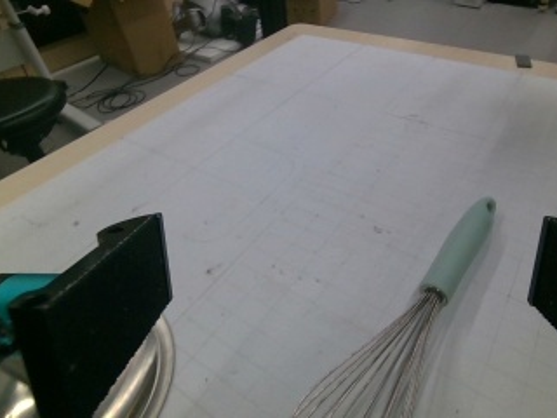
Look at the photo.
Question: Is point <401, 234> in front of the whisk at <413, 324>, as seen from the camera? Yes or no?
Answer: No

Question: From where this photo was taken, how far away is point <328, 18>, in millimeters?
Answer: About 2534 millimeters

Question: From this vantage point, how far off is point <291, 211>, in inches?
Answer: About 13.9 inches

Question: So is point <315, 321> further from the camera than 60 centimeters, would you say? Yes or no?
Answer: No

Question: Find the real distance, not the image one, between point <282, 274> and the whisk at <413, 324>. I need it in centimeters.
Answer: About 10.5 centimeters

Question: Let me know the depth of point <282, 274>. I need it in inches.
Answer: About 11.9 inches

